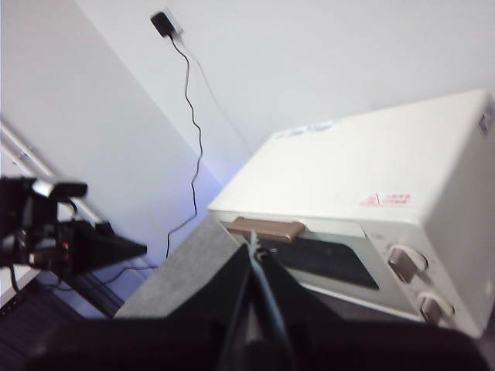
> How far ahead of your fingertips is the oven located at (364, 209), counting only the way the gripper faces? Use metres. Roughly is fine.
0.19 m
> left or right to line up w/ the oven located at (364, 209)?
right
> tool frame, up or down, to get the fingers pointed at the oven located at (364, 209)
down
